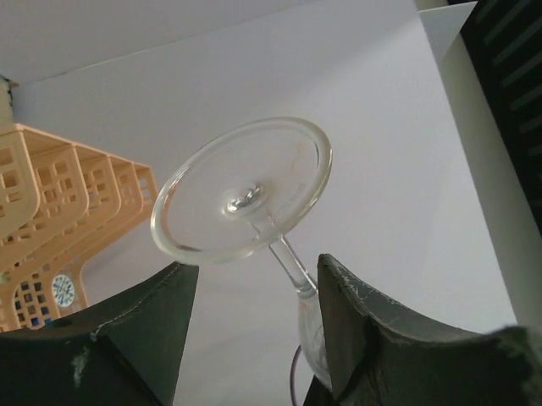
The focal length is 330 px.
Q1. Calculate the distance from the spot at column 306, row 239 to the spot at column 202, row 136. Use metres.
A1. ~0.32 metres

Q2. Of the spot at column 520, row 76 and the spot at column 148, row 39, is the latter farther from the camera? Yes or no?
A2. no

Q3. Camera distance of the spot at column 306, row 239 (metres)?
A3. ~0.70 metres

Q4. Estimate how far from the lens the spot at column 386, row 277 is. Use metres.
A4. ~0.68 metres

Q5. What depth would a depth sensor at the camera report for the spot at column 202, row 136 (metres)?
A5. ~0.73 metres

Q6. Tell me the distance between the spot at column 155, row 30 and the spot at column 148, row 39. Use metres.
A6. ~0.03 metres

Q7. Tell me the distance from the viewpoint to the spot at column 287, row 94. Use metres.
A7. ~0.73 metres

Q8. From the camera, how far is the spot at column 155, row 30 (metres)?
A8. ~0.71 metres

